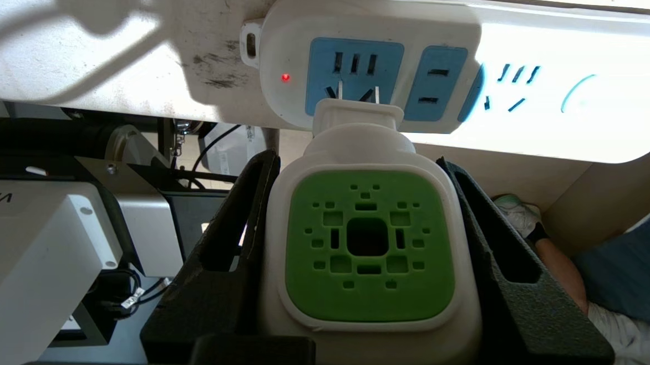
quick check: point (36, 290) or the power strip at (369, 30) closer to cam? power strip at (369, 30)
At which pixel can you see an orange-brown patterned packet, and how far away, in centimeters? orange-brown patterned packet not visible
